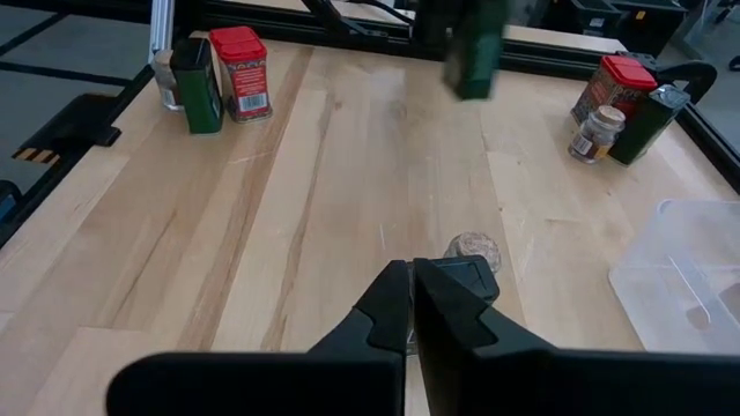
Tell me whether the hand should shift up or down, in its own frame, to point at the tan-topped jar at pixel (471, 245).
Down
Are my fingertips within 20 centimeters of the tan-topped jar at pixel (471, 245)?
Yep
